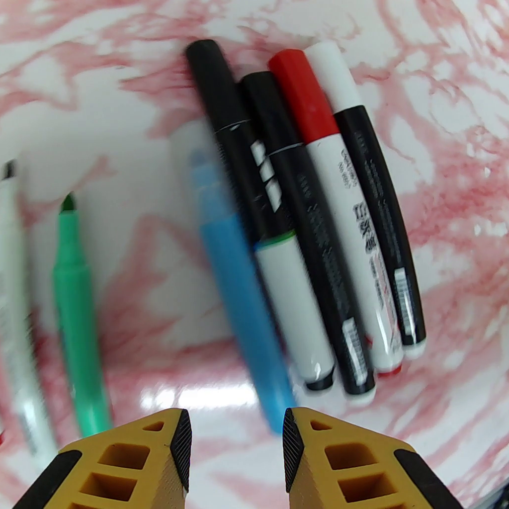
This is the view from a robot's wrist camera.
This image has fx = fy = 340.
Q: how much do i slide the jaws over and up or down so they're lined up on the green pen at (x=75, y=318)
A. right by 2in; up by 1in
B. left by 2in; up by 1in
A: B. left by 2in; up by 1in
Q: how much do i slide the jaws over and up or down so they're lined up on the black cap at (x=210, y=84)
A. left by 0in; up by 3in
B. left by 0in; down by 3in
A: A. left by 0in; up by 3in
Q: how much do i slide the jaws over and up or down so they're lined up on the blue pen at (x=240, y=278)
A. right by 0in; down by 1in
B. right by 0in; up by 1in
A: B. right by 0in; up by 1in
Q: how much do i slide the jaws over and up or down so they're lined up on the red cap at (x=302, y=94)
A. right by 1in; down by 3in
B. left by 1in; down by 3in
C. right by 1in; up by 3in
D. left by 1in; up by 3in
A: C. right by 1in; up by 3in
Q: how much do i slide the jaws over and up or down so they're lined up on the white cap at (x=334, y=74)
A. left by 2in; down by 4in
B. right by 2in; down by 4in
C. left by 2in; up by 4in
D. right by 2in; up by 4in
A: D. right by 2in; up by 4in
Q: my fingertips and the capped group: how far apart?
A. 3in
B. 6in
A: A. 3in
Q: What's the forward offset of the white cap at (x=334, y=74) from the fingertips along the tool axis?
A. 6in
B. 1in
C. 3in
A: C. 3in
